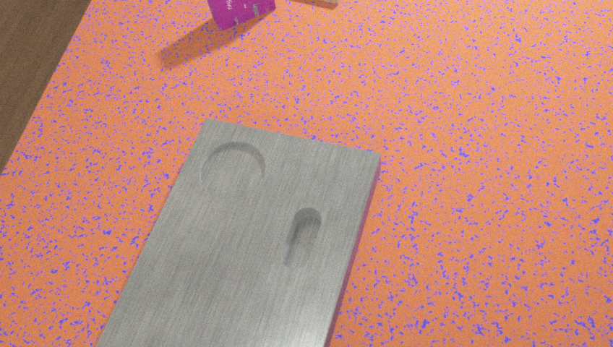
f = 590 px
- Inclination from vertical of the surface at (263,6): 0 degrees
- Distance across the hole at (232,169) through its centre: 0.05 metres
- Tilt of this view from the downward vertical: 32 degrees
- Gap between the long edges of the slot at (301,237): 0.02 metres
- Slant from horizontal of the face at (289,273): 0 degrees
